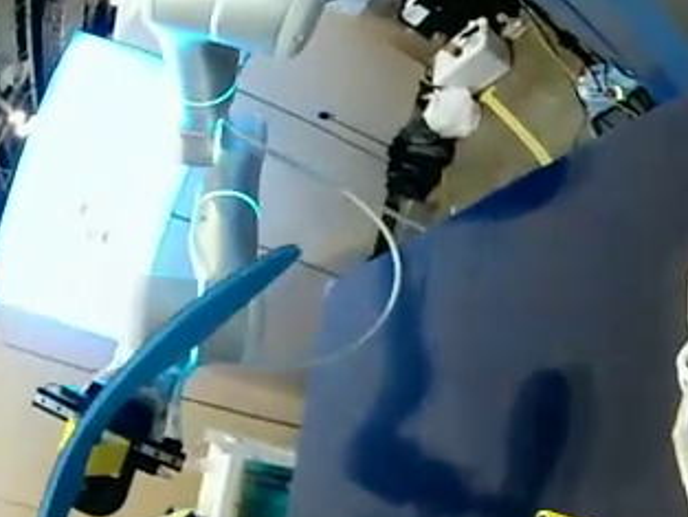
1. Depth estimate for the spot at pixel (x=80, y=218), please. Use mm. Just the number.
1509
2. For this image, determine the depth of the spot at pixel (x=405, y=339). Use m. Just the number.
0.769
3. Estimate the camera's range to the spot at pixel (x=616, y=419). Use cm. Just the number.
37.4
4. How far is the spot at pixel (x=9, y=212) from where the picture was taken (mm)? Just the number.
1383
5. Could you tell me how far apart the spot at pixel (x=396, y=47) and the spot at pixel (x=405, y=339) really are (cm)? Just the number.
267.8
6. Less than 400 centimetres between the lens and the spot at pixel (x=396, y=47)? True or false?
True.
